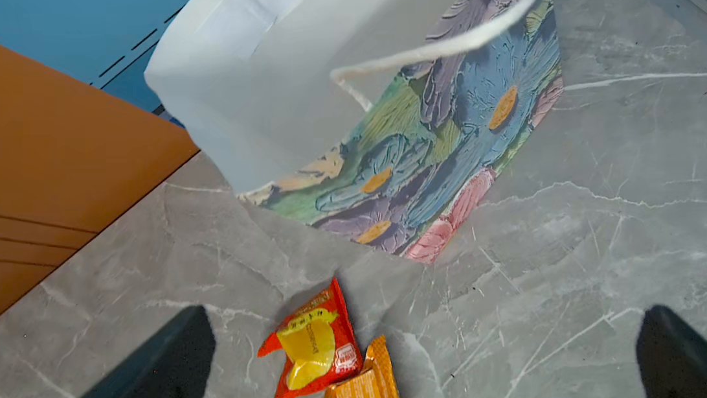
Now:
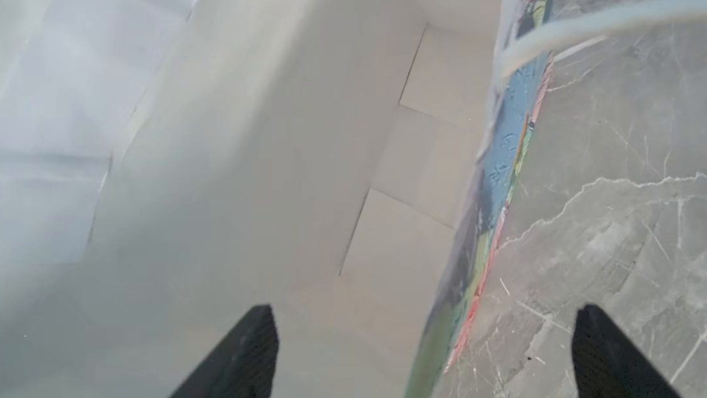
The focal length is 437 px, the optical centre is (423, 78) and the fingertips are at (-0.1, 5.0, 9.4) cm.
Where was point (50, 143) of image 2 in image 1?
out of view
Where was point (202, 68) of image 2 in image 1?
out of view
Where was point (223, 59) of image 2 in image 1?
out of view
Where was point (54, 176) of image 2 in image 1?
[253, 12]
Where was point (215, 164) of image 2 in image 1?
[321, 51]
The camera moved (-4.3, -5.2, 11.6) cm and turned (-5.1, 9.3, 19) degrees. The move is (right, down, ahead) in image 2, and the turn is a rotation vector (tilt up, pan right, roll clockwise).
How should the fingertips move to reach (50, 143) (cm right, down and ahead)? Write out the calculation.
Same point in image 1: out of view, so can't triangulate
Depth by eye ~ 14.8 cm
Right of the camera = (x - centre x) * depth / focal length = (50 - 423) * 14.8 / 437 = -12.6 cm
Down from the camera = (y - centre y) * depth / focal length = (143 - 78) * 14.8 / 437 = 2.2 cm
Offset = (right, down, depth) - fingertips = (-12.6, 2.2, 14.8) - (-0.1, 5.0, 9.4) = (-12.5, -2.8, 5.4) cm
Between the fingers? no
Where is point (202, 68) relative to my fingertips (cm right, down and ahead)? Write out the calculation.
Same point in image 1: out of view, so can't triangulate
Depth by eye ~ 18.6 cm
Right of the camera = (x - centre x) * depth / focal length = (202 - 423) * 18.6 / 437 = -9.4 cm
Down from the camera = (y - centre y) * depth / focal length = (68 - 78) * 18.6 / 437 = -0.4 cm
Offset = (right, down, depth) - fingertips = (-9.4, -0.4, 18.6) - (-0.1, 5.0, 9.4) = (-9.3, -5.4, 9.2) cm
Between the fingers? no
